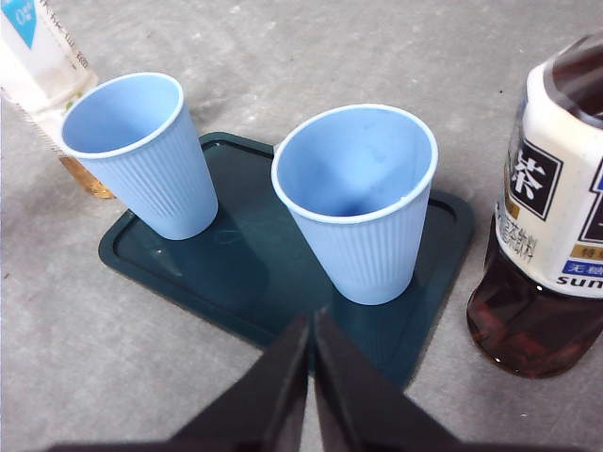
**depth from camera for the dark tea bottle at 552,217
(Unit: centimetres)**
14.0 centimeters

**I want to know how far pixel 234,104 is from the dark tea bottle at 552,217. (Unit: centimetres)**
37.0 centimeters

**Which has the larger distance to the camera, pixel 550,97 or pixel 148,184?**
pixel 148,184

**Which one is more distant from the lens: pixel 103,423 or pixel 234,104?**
pixel 234,104

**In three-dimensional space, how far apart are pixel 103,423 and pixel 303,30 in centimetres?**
45.2 centimeters

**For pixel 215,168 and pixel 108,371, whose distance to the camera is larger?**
pixel 215,168

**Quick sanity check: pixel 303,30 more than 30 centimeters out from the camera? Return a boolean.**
true

